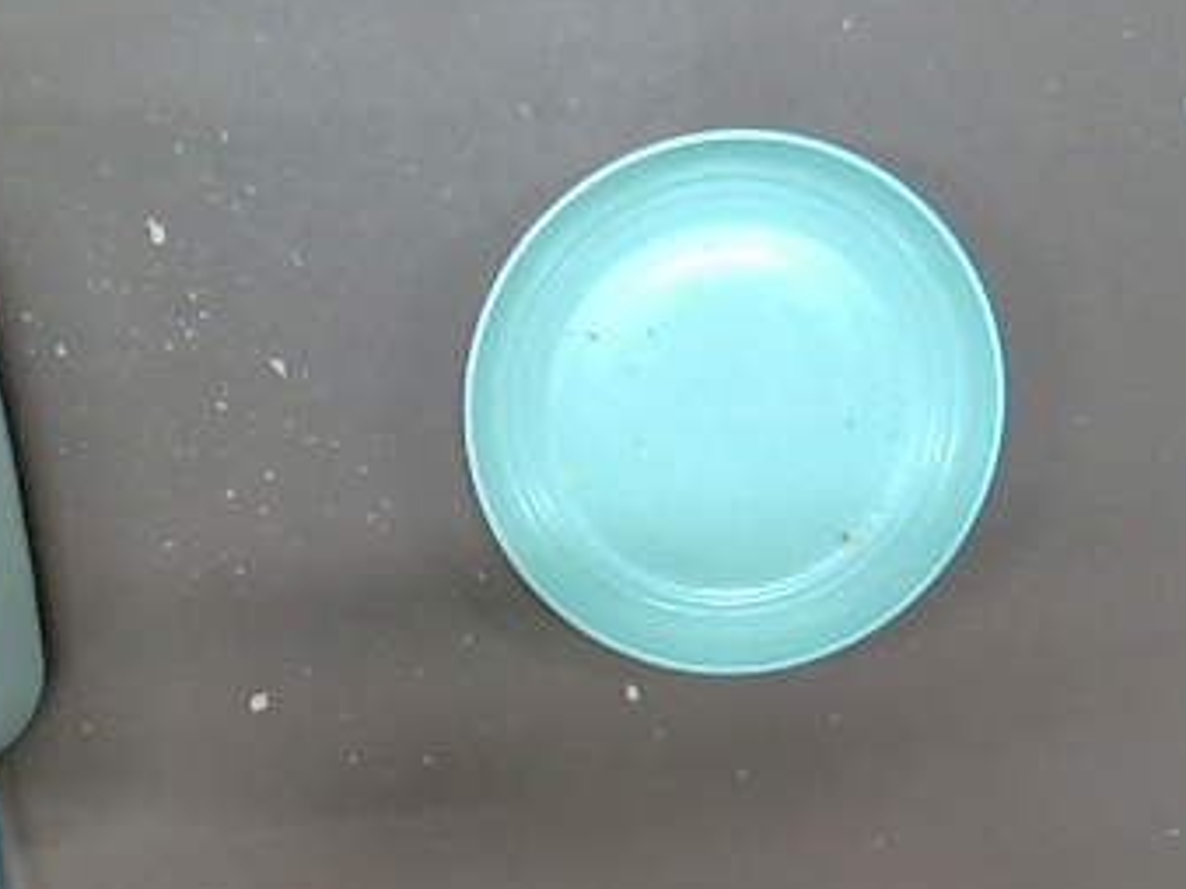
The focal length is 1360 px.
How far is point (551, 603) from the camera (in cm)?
52.0
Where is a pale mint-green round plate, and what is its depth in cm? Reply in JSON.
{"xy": [739, 383], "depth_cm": 51.4}
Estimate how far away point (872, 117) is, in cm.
49.3
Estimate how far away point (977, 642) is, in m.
0.547
